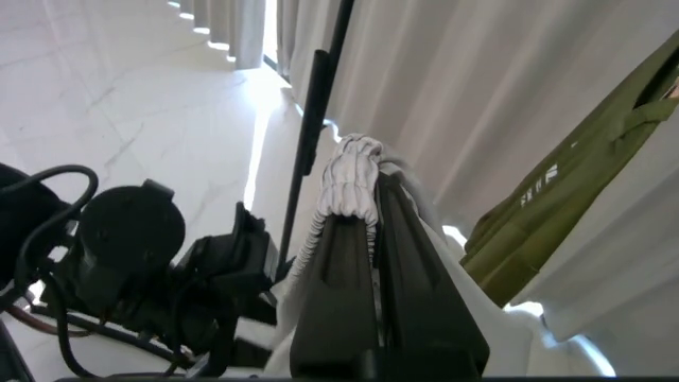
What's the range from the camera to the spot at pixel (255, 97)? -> 69.1 inches
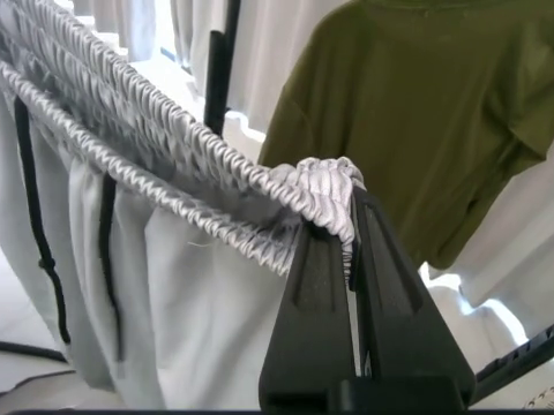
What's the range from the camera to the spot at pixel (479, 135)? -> 19.8 inches
